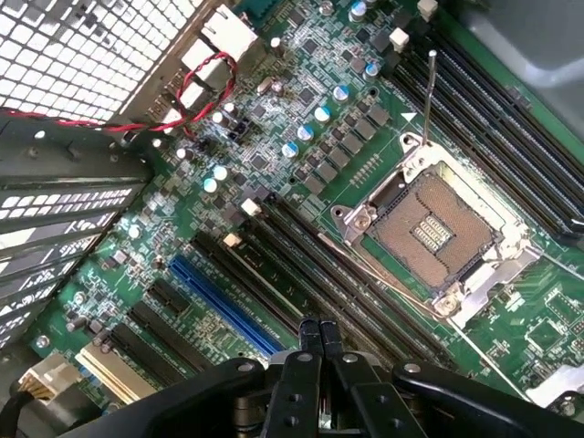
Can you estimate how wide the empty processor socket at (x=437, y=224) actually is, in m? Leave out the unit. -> 0.06
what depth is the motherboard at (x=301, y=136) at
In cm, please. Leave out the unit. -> 20
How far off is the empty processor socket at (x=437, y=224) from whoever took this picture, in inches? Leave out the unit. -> 8
